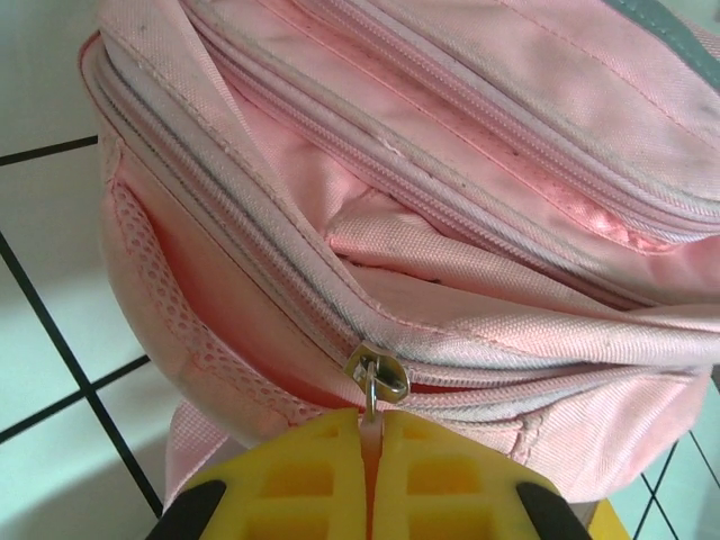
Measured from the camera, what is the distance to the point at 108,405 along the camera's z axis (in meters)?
0.180

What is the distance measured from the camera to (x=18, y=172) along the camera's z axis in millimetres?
184

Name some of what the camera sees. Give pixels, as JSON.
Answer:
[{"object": "silver zipper slider", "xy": [378, 374]}]

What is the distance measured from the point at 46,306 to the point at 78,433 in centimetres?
5.2

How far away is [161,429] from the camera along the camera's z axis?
18.8cm

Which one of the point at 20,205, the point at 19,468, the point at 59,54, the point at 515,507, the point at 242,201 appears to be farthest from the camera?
the point at 59,54

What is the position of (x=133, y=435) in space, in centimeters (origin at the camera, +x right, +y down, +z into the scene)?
(-9.3, 6.7, 18.2)

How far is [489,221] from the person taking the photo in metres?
0.128

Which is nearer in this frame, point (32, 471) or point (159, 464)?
point (32, 471)

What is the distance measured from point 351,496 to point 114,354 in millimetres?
161

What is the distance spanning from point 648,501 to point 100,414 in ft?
1.342

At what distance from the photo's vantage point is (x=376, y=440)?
0.077 metres

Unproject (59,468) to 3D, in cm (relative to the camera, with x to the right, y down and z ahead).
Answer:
(-11.3, 7.4, 16.7)

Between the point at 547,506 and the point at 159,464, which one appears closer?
the point at 547,506

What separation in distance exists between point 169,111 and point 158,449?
14.4 centimetres

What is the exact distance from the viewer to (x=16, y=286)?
6.84 inches

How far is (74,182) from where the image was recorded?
0.636 ft

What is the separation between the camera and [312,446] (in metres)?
0.074
